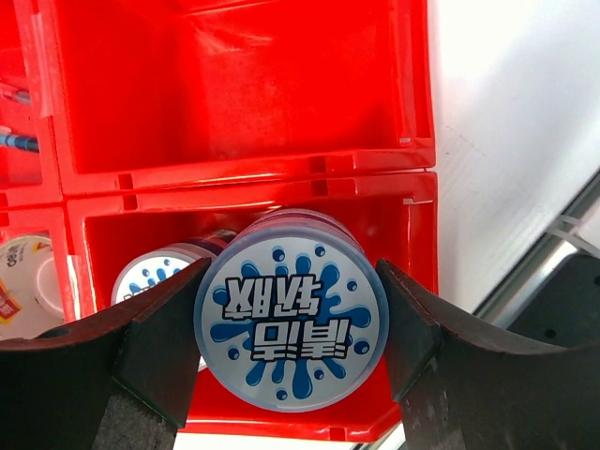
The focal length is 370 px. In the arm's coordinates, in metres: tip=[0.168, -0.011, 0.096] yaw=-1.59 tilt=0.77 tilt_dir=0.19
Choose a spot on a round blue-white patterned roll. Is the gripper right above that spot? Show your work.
Round blue-white patterned roll: at (291, 314)
Going straight down, the gripper lands at: (293, 269)
Gap right in the picture ~ 0.009 m
Gap up in the picture ~ -0.005 m
Picture right, in the arm's axes = (cos(yaw), sin(yaw)) = (cos(-1.59), sin(-1.59)) = (-0.019, -1.000)
Picture up, in the arm's axes = (-sin(yaw), cos(yaw)) = (1.000, -0.019)
Move = gap right * picture right + gap up * picture up = 0.009 * (-0.019, -1.000) + (-0.005) * (1.000, -0.019) = (-0.005, -0.009) m
Target = tip + move = (0.168, -0.011) + (-0.005, -0.009) = (0.163, -0.020) m
Distance to move = sqrt((-0.005)**2 + (-0.009)**2) = 0.010 m
Lined up (within 0.02 m)? 0.010 < 0.02, so yes
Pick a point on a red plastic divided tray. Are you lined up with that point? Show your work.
Red plastic divided tray: at (363, 208)
Going straight down, the gripper lands at: (293, 269)
Gap right in the picture ~ 0.023 m
Gap up in the picture ~ 0.018 m
Picture right, in the arm's axes = (cos(yaw), sin(yaw)) = (cos(-1.59), sin(-1.59)) = (-0.019, -1.000)
Picture up, in the arm's axes = (-sin(yaw), cos(yaw)) = (1.000, -0.019)
Move = gap right * picture right + gap up * picture up = 0.023 * (-0.019, -1.000) + 0.018 * (1.000, -0.019) = (0.018, -0.023) m
Target = tip + move = (0.168, -0.011) + (0.018, -0.023) = (0.186, -0.034) m
Distance to move = sqrt(0.018**2 + (-0.023)**2) = 0.029 m
Lined up (within 0.02 m)? 0.029 >= 0.02, so no
